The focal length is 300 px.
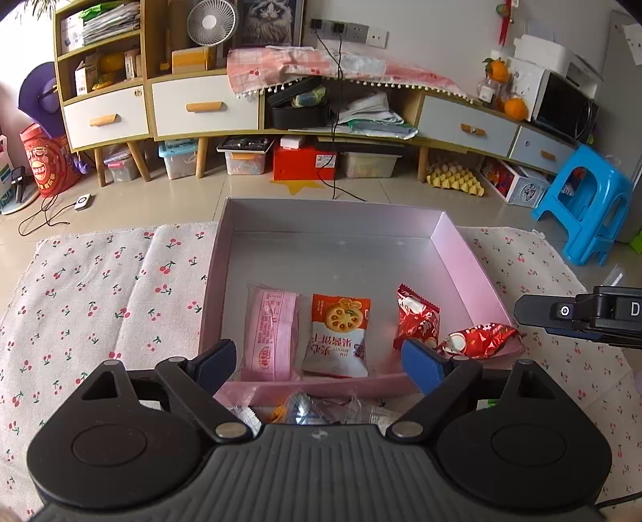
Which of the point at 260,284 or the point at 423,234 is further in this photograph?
the point at 423,234

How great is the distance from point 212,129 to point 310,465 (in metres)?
1.03

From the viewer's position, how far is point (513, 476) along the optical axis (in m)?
0.04

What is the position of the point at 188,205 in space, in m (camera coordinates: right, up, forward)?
(-0.429, 0.224, 0.908)

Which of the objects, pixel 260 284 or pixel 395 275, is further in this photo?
pixel 395 275

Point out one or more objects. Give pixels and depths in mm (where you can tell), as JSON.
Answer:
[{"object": "orange-and-white biscuit packet", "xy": [339, 335], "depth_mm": 228}, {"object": "pink packet", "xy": [273, 333], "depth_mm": 205}, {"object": "blue plastic stool", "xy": [586, 205]}, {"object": "red packet", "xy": [417, 317], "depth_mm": 237}, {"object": "cherry-print cloth", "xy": [100, 289], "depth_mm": 247}, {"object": "long TV cabinet", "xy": [201, 109], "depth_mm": 797}]

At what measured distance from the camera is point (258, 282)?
27.5 centimetres

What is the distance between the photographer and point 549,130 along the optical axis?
919mm

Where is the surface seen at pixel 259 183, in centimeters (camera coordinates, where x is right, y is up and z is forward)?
(-20.9, 32.0, 102.1)

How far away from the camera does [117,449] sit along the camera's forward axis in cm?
4.4

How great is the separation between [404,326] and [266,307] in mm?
113

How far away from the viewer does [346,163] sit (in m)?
1.07

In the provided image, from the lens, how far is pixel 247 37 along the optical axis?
83.6cm

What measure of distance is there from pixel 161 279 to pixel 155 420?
9.50 inches

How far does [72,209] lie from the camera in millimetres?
844

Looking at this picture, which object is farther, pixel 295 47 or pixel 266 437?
pixel 295 47

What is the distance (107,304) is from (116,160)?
99.3 centimetres

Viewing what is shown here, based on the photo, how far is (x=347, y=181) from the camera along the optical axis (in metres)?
1.08
